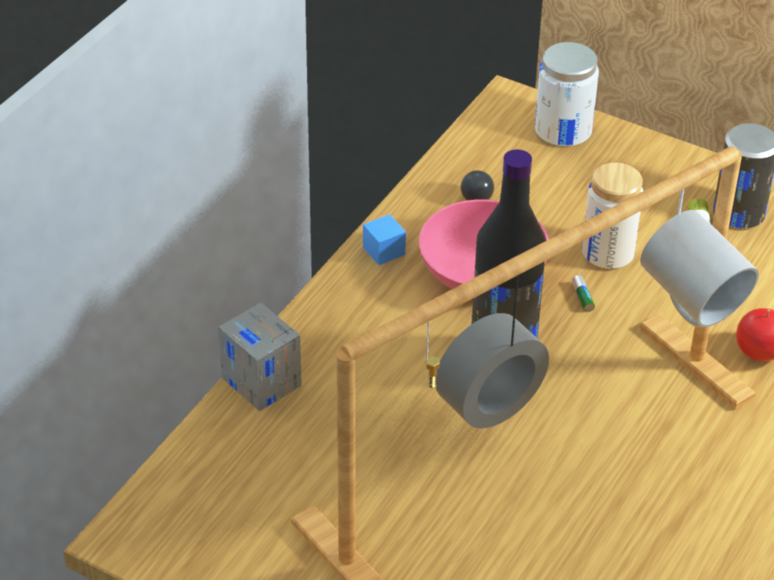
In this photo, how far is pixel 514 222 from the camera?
6.457ft

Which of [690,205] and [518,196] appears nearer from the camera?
[518,196]

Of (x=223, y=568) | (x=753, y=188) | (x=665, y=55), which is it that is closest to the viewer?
(x=223, y=568)

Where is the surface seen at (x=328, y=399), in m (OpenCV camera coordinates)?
(-0.066, 0.124, 2.091)

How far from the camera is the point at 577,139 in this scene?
241.4 cm

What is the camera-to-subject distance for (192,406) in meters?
2.815

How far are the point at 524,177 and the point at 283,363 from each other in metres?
0.349

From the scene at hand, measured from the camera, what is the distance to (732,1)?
8.065 ft

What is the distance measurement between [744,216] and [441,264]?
383 millimetres

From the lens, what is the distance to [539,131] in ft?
7.964

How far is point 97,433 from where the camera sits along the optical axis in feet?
8.466

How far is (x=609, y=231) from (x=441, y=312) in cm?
51.4

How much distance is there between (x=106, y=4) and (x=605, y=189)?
2004mm

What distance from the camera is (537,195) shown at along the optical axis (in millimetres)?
2354

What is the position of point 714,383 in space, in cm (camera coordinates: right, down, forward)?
(37.1, 10.6, 210.1)

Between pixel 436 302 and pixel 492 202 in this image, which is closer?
pixel 436 302

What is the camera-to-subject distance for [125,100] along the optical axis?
2.329 m
